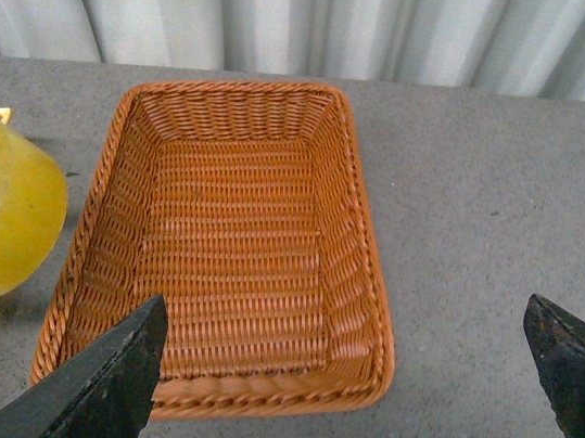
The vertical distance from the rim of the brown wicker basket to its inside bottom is 5.6 centimeters.
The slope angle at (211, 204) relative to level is 2 degrees.
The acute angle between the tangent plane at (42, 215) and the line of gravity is 16 degrees.
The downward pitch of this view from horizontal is 52 degrees.
